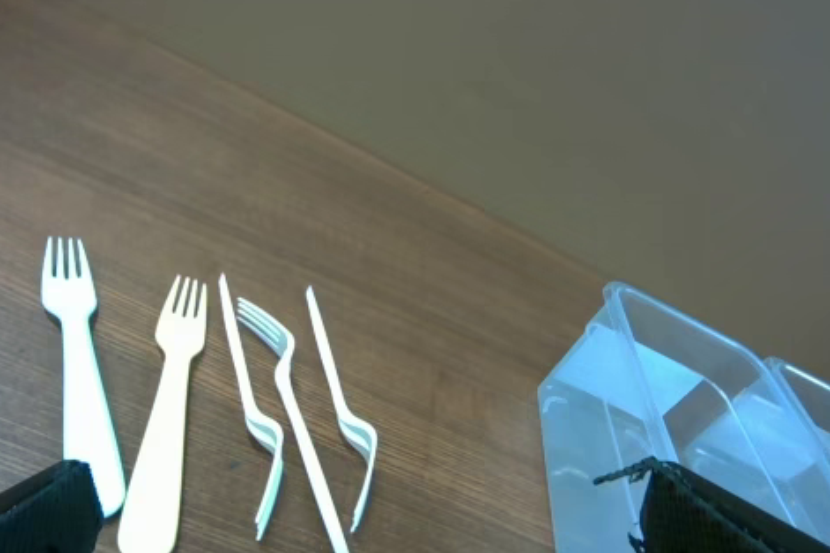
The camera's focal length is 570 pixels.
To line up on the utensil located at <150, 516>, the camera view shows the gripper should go down.
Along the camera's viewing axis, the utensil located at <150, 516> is 234 millimetres out.
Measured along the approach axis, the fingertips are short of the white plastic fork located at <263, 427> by 157 millimetres.
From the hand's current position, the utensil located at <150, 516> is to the left.
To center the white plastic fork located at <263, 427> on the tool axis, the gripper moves 55 millimetres left and 118 millimetres down.
